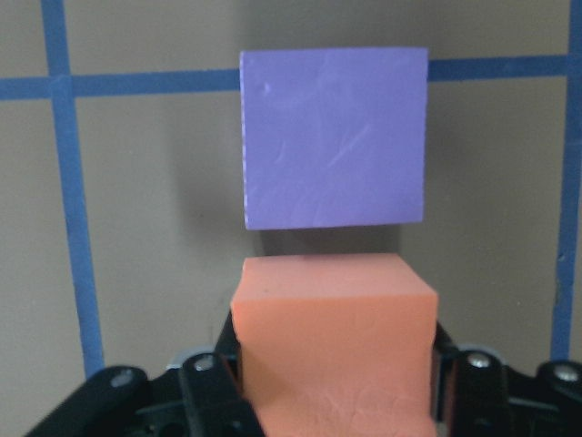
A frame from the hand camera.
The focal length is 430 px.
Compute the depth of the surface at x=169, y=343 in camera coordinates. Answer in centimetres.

21cm

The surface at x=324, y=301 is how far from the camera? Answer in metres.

0.12m

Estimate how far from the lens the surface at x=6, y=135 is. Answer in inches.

8in

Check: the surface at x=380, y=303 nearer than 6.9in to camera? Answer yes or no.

Yes

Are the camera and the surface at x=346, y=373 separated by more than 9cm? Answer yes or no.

Yes

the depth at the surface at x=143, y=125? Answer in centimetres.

20cm

